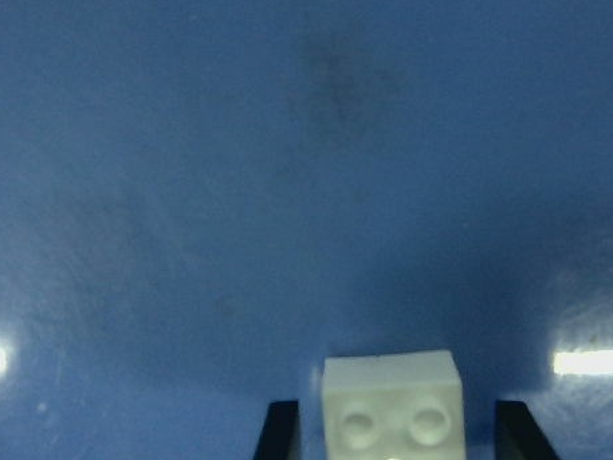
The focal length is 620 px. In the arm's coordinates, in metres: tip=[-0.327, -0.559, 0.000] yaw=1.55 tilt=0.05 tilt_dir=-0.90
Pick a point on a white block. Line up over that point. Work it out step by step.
White block: at (392, 407)
Going straight down, the gripper lands at: (403, 430)
Gap right in the picture ≈ -0.002 m
Gap up in the picture ≈ 0.015 m
Picture right, in the arm's axes = (cos(yaw), sin(yaw)) = (cos(1.55), sin(1.55)) = (0.021, 1.000)
Picture up, in the arm's axes = (-sin(yaw), cos(yaw)) = (-1.000, 0.021)
Move = gap right × picture right + gap up × picture up = -0.002 × (0.021, 1.000) + 0.015 × (-1.000, 0.021) = (-0.015, -0.002) m
Goal = tip + move = (-0.327, -0.559) + (-0.015, -0.002) = (-0.342, -0.561) m
Length of the move = √((-0.015)² + (-0.002)²) = 0.015 m
Already lined up (within 0.02 m)? 0.015 < 0.02, so yes
